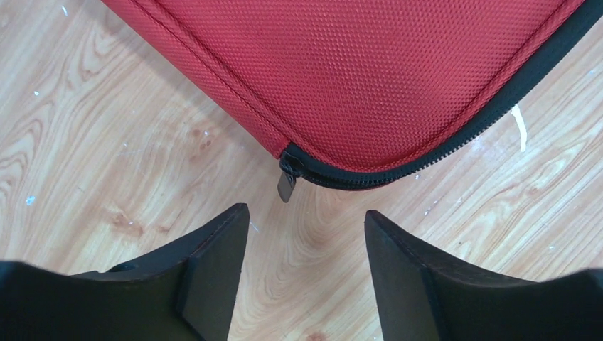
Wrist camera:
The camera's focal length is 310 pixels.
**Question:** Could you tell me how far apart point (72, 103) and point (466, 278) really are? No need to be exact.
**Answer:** 11 inches

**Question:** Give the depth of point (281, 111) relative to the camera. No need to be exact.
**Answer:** 5 inches

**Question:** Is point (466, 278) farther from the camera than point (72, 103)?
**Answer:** nope

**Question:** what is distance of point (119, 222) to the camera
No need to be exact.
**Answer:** 9 inches

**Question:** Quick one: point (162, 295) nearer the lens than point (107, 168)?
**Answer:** yep

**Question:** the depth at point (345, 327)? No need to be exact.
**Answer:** 9 inches

